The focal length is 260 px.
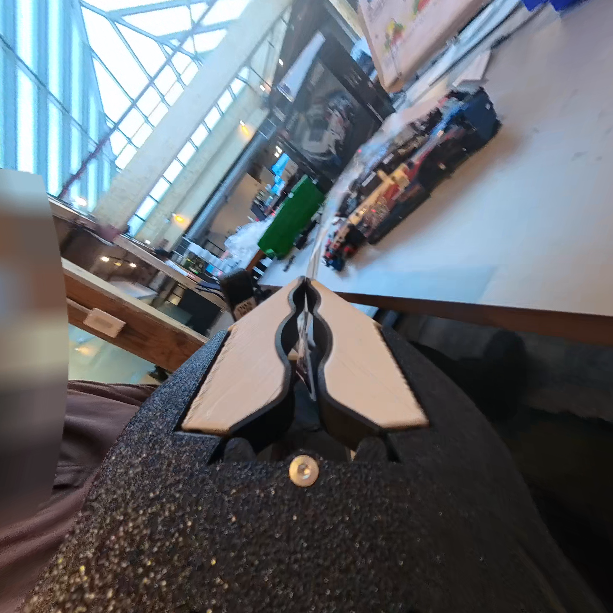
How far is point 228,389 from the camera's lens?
0.073 metres

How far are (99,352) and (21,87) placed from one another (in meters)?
4.689

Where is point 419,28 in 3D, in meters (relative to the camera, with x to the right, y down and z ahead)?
(0.237, -0.583, 0.539)

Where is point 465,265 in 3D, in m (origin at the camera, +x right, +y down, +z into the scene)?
(0.133, -0.034, 0.214)

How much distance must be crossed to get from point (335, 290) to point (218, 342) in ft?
1.075

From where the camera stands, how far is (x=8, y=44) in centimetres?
406.9

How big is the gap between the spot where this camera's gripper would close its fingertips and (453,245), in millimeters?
170

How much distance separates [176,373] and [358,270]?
0.330 metres

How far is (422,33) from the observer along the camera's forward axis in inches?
21.24

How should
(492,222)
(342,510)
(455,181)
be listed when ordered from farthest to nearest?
(455,181) > (492,222) > (342,510)

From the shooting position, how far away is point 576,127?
0.203m

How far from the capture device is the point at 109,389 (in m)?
0.406

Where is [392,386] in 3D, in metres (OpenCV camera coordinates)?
(0.025, 0.023, 0.075)

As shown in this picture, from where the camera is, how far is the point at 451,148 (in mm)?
299

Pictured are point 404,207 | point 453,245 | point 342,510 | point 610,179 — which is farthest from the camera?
point 404,207

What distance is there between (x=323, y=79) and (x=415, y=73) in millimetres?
224

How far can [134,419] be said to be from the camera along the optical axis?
0.065m

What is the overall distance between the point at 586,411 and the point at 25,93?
774.0 centimetres

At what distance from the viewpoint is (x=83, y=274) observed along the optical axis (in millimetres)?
1108

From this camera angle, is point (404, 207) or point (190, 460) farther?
point (404, 207)

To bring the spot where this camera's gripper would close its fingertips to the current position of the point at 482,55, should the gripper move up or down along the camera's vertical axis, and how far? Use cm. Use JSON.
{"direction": "up", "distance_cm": 42.3}

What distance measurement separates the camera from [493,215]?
0.727ft

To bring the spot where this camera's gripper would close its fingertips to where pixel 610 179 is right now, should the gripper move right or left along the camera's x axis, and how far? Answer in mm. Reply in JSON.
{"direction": "right", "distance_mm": 188}

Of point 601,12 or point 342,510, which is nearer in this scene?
point 342,510

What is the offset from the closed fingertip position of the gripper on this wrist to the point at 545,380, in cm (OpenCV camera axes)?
(64.8, 21.5, 54.4)

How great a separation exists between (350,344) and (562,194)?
20.7cm
